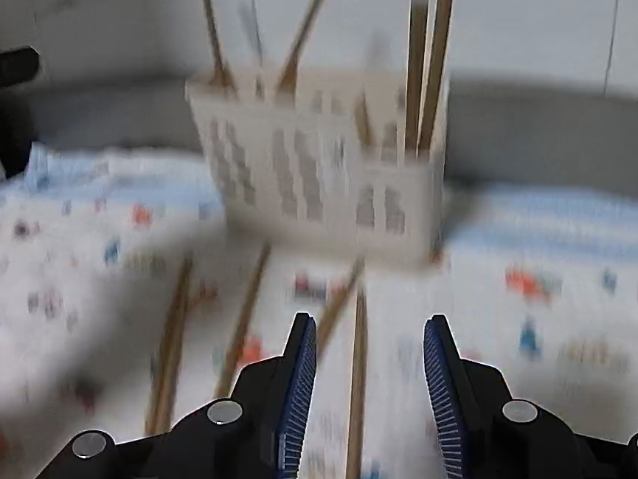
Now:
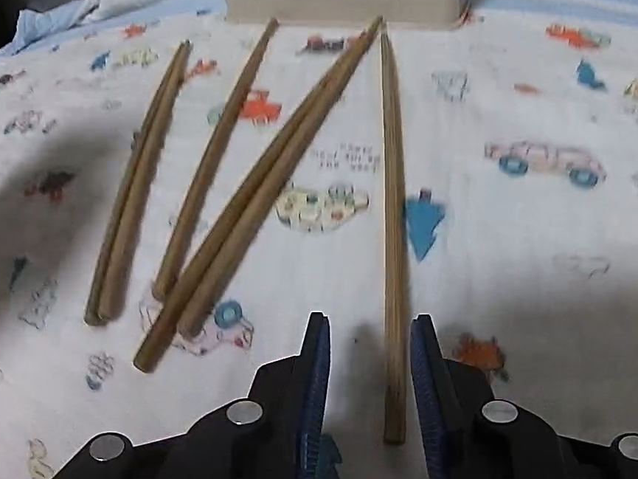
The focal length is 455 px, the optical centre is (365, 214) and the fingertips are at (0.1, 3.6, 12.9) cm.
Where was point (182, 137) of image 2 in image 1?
[192, 379]
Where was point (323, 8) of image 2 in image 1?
[310, 243]
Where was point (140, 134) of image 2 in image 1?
[157, 368]
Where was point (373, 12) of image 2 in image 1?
[354, 254]
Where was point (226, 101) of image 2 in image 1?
[227, 342]
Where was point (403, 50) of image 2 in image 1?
[375, 305]
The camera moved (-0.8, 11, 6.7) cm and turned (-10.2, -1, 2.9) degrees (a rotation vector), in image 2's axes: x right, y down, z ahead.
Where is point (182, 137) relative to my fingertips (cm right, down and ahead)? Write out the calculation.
In image 1: (192, 379)
Lens distortion: too large to triangulate
Estimated depth ≈ 23.8 cm
Right of the camera ≈ -10.3 cm
Down from the camera ≈ -4.3 cm
From the fingertips = (right, down, depth) − fingertips = (-10.3, -4.3, 23.8) − (0.1, 3.6, 12.9) = (-10.4, -7.9, 10.9) cm
Between the fingers? no
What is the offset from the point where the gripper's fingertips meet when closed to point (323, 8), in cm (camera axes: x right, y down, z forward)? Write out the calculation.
In image 1: (310, 243)
Lens distortion: too large to triangulate
Estimated depth ≈ 30.1 cm
Right of the camera ≈ -3.0 cm
Down from the camera ≈ -14.7 cm
From the fingertips = (right, down, depth) − fingertips = (-3.0, -14.7, 30.1) − (0.1, 3.6, 12.9) = (-3.1, -18.3, 17.2) cm
Between the fingers? no
